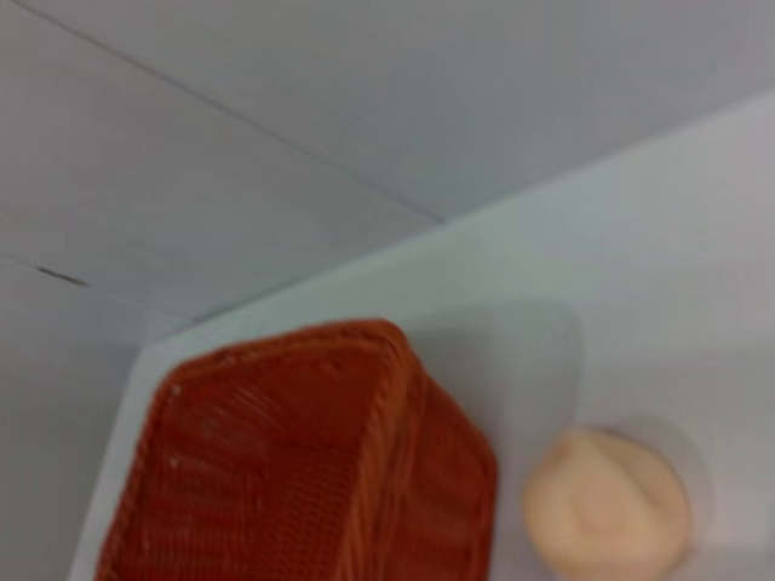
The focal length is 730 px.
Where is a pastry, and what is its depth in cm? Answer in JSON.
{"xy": [606, 501], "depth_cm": 26.1}
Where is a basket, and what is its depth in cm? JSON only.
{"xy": [304, 473], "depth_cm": 47.9}
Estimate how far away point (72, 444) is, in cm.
91.6
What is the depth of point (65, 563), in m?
0.87
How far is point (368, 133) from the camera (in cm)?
39.7
